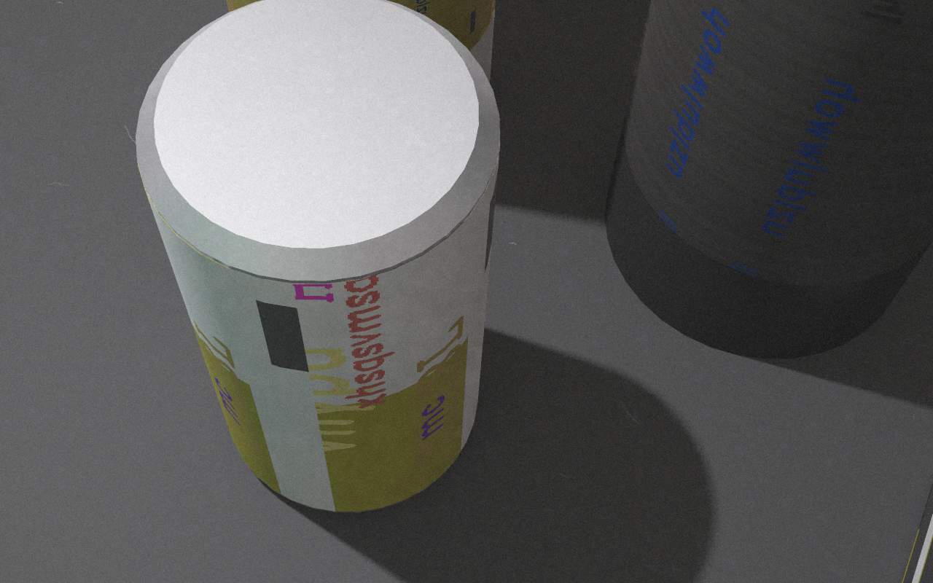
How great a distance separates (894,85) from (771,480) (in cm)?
12.1

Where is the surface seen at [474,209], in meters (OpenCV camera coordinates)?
(0.001, -0.014, 0.214)

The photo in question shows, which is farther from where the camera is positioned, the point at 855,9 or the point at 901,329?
the point at 901,329

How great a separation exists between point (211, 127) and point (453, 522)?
0.134 metres

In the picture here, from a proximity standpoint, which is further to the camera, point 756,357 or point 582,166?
point 582,166

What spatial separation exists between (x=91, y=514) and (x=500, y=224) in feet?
0.451

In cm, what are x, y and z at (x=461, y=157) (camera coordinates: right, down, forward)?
(-0.1, -2.4, 21.3)

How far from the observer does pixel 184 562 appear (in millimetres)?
299

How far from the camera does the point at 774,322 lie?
0.315 metres

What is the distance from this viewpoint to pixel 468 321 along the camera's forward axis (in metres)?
0.250

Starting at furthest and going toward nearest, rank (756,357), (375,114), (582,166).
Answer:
(582,166) > (756,357) > (375,114)

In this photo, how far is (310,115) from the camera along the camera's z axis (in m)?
0.217

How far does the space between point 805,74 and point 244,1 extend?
148 mm

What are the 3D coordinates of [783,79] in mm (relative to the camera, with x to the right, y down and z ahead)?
(63, -42, 242)

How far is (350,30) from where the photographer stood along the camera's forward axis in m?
0.227

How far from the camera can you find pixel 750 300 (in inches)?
12.14

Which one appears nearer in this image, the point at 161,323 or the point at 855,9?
the point at 855,9

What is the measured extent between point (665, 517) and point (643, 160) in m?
0.091

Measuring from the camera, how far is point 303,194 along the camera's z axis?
208 millimetres

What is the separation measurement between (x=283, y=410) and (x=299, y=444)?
1.7 centimetres

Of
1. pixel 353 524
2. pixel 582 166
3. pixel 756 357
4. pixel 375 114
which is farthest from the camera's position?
pixel 582 166

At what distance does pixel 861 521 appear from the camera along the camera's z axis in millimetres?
310

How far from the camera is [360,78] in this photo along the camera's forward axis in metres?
0.221
